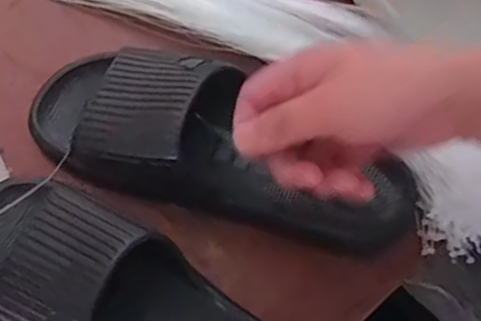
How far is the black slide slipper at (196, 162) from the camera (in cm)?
37.7
